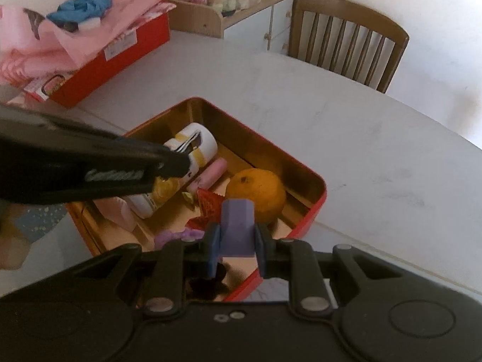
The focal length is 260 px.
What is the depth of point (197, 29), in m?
0.540
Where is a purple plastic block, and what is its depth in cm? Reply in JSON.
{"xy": [236, 225], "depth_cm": 13.6}
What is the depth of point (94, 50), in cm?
26.5
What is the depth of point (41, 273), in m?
0.206
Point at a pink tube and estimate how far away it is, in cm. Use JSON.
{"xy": [217, 169], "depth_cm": 27.3}
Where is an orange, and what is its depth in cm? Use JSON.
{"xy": [262, 186], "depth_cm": 21.7}
